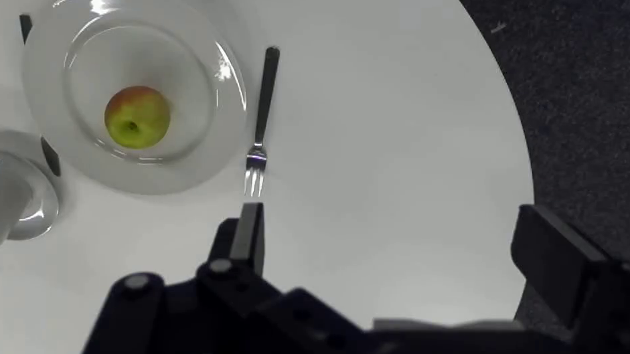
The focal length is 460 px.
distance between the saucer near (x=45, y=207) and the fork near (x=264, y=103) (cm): 32.6
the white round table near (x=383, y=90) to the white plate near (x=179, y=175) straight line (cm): 27.3
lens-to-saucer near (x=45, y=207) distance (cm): 59.2
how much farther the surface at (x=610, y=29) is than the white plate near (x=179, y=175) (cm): 60.9
